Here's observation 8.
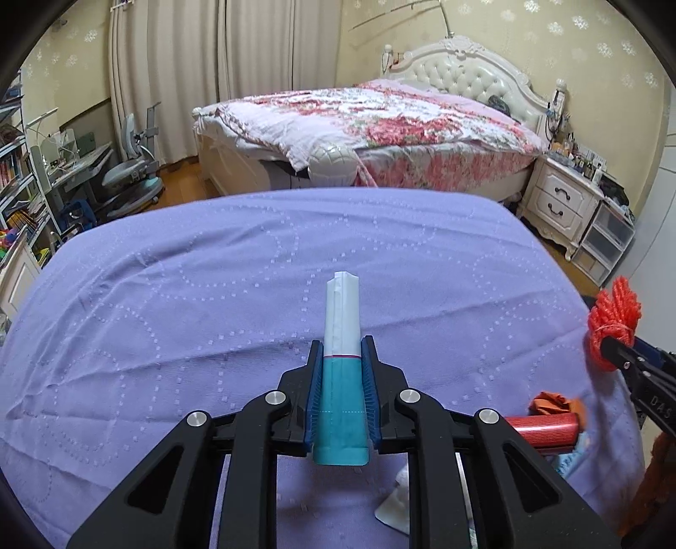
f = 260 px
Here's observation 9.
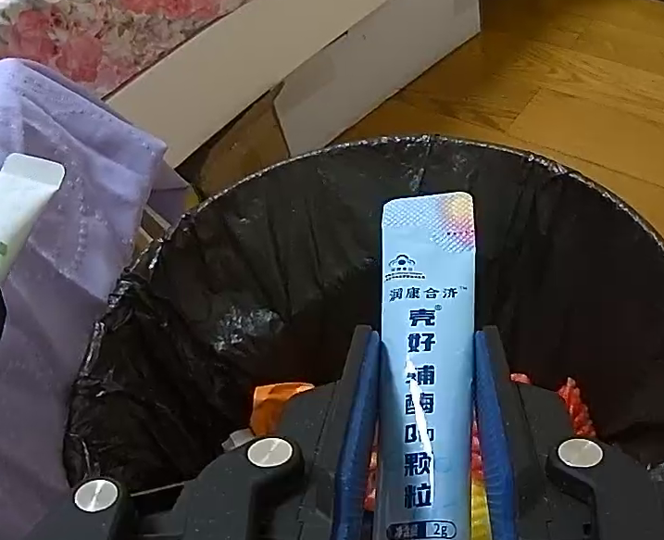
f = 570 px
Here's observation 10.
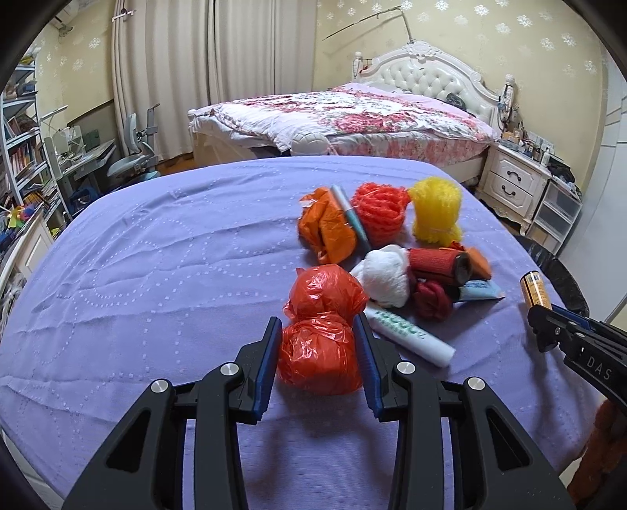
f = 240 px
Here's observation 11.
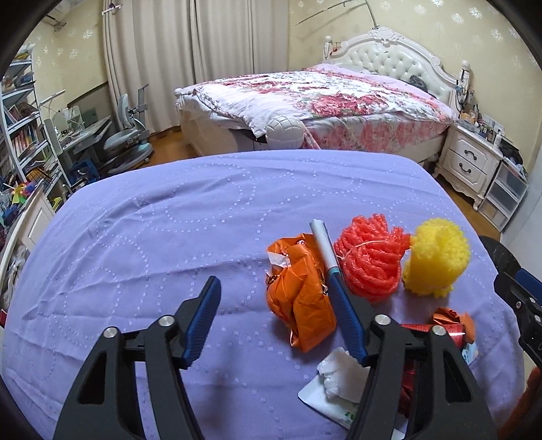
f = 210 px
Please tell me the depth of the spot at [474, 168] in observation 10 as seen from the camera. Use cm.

Around 132.2 cm.

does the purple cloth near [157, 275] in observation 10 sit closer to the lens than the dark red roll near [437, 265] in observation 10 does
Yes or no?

No

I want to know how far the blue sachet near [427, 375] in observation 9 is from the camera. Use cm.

The camera is 11.5 cm from the blue sachet near [427, 375] in observation 9.

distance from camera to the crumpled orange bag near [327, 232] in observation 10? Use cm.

Estimated at 18.6 cm.

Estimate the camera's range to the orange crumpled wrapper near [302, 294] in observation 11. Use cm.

Estimated at 11.4 cm.

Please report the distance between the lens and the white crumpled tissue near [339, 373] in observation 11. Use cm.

Around 9.3 cm.

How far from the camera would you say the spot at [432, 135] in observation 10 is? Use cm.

About 85.5 cm from the camera.

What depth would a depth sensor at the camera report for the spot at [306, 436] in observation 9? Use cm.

Looks like 8.7 cm.

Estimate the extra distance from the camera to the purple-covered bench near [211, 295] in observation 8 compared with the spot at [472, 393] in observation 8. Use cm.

The purple-covered bench near [211, 295] in observation 8 sits 4.7 cm further back.

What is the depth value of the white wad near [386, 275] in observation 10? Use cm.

The depth is 15.3 cm.

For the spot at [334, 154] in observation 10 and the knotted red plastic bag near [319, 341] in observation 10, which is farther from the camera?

Looks like the spot at [334, 154] in observation 10.

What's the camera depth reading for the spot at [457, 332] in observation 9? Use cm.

Around 11.9 cm.

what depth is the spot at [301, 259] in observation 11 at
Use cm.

Approximately 12.2 cm.

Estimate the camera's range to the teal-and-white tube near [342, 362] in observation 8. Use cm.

Somewhere near 10.2 cm.

